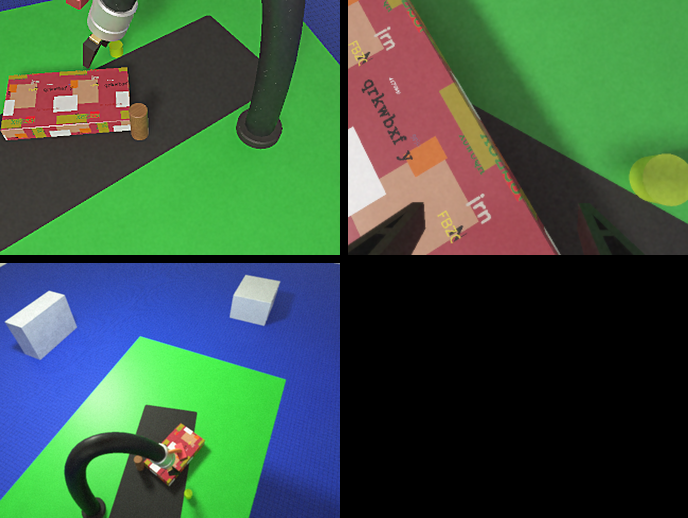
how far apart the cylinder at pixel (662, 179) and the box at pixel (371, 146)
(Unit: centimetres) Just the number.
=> 17.8
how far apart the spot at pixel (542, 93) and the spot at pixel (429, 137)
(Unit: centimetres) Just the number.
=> 8.8
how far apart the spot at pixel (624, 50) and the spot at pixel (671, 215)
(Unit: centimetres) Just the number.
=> 12.3
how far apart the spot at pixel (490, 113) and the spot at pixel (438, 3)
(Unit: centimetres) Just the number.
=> 10.1
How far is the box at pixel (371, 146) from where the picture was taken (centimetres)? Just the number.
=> 17.6
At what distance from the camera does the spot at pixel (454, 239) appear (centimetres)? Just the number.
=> 16.5
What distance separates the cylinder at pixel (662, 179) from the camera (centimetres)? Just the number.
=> 17.6
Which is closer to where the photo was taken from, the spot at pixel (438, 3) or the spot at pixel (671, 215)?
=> spot at pixel (671, 215)
